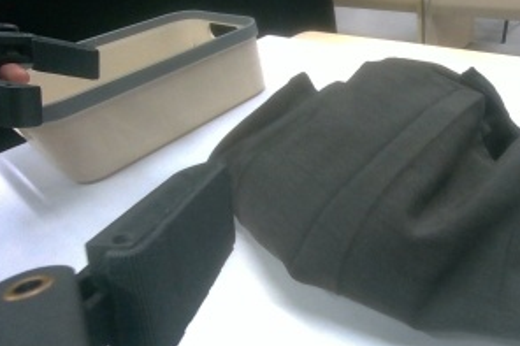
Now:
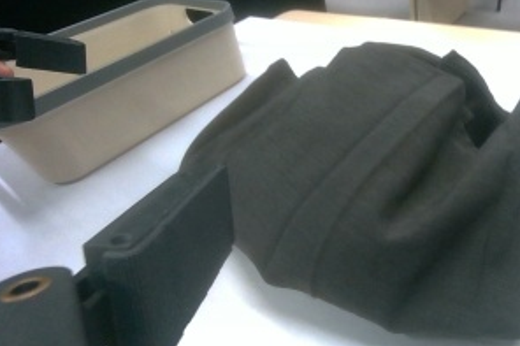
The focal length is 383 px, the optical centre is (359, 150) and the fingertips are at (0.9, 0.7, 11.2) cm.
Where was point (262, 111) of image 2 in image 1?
[287, 118]
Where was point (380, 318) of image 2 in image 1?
[405, 315]
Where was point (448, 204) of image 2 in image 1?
[473, 205]
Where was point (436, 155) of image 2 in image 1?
[457, 163]
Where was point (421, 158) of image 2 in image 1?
[445, 162]
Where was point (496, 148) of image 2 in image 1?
[517, 156]
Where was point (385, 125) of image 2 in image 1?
[410, 131]
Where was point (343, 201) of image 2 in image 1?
[371, 199]
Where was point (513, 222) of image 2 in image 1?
out of view
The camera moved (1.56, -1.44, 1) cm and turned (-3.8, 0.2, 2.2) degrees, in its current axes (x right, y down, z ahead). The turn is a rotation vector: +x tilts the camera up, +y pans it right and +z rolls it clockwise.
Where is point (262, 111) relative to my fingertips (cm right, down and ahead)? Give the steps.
In image 1: (287, 118)
Lens distortion: small
With the camera's turn undone = (287, 118) rotated by (3.8, -0.2, -2.2) degrees = (283, 95)
Disparity in x = 283 - 262 = 21 px
Pixels from centre = 283 - 359 = -76 px
Depth = (focal length * move right - pixels from centre * move ahead) / disparity = (383 * 1.56 - (-76) * 1) / 21 = (597.48 - (-76)) / 21 = 673.48 / 21 = 32.1 cm
Right of the camera = (x - centre x) * depth / focal length = (262 - 359) * 32.1 / 383 = -8.1 cm
Down from the camera = (y - centre y) * depth / focal length = (111 - 150) * 32.1 / 383 = -3.3 cm
Offset = (right, down, depth) - fingertips = (-8.1, -3.3, 32.1) - (0.9, 0.7, 11.2) = (-9.0, -4.0, 20.9) cm
Would the fingertips close on that exact spot? no
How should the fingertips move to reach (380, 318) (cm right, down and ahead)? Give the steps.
In image 1: (405, 315)
Lens distortion: small
With the camera's turn undone = (405, 315) rotated by (3.8, -0.2, -2.2) degrees = (408, 284)
Disparity in y = 284 - 318 = -34 px
Pixels from centre = 284 - 150 = 134 px
Depth = (focal length * move down - pixels from centre * move ahead) / disparity = (383 * (-1.44) - 134 * 1) / (-34) = (-551.52 - 134) / (-34) = -685.52 / (-34) = 20.2 cm
Right of the camera = (x - centre x) * depth / focal length = (380 - 359) * 20.2 / 383 = 1.1 cm
Down from the camera = (y - centre y) * depth / focal length = (318 - 150) * 20.2 / 383 = 8.9 cm
Offset = (right, down, depth) - fingertips = (1.1, 8.9, 20.2) - (0.9, 0.7, 11.2) = (0.2, 8.2, 9.0) cm
Would the fingertips close on that exact spot? no
